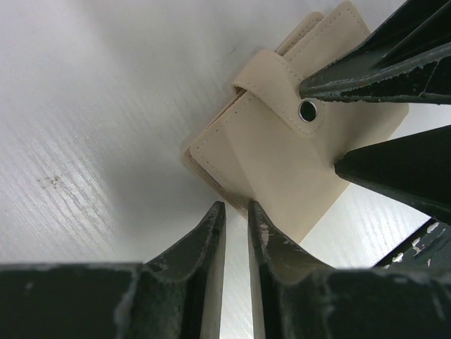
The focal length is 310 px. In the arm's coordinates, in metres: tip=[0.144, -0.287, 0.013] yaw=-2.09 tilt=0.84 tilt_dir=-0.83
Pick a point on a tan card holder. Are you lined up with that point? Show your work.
Tan card holder: pixel (263, 153)
Spot straight below the gripper: (232, 206)
Error right in the picture ≈ 0.012 m
Error up in the picture ≈ 0.028 m
Picture right, in the arm's axes = (cos(yaw), sin(yaw)) = (cos(-2.09), sin(-2.09)) = (-0.496, -0.868)
Picture up, in the arm's axes = (-sin(yaw), cos(yaw)) = (0.868, -0.496)
Move = error right × picture right + error up × picture up = 0.012 × (-0.496, -0.868) + 0.028 × (0.868, -0.496) = (0.018, -0.024) m
Goal = tip + move = (0.144, -0.287) + (0.018, -0.024) = (0.162, -0.311) m
Distance to move = √(0.018² + (-0.024)²) = 0.030 m
Lined up (within 0.02 m)? 0.030 ≥ 0.02, so no
